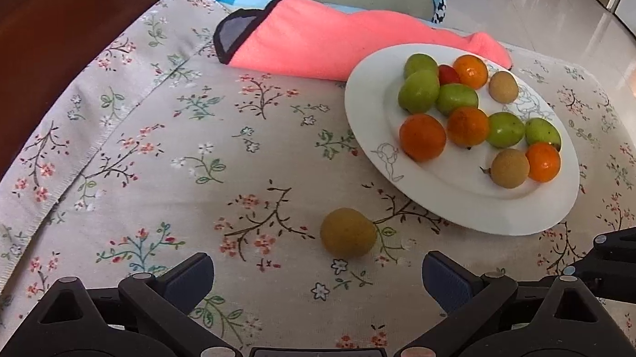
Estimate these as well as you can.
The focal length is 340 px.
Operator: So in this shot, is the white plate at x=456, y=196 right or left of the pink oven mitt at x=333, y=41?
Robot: Right.
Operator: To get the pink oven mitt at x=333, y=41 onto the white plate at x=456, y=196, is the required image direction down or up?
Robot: Down.
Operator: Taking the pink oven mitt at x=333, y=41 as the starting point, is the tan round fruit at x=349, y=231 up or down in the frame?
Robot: Down.
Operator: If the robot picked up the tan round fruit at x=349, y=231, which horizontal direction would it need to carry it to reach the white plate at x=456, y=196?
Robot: Right.
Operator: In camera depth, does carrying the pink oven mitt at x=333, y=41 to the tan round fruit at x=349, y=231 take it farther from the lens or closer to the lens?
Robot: Closer.
